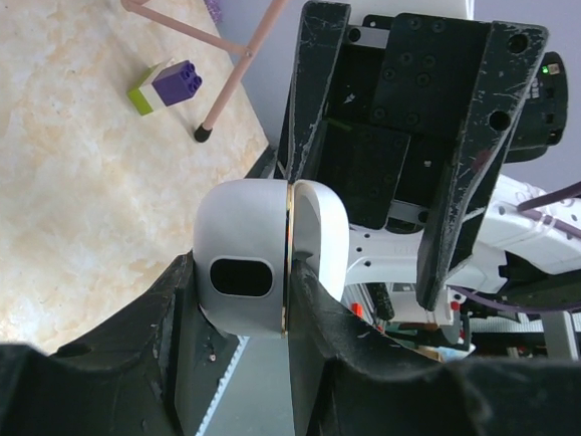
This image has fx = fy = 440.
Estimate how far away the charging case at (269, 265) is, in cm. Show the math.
True span ≈ 4.8 cm
Opposite edges: (266, 337), (273, 180)
Span in pixels = √((273 - 266)² + (337 - 180)²) = 157 px
Depth = focal length · true span / span in pixels = 440 · 4.8 / 157 = 13.5 cm
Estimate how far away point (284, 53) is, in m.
0.744
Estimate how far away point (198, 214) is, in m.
0.130
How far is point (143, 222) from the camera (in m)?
0.498
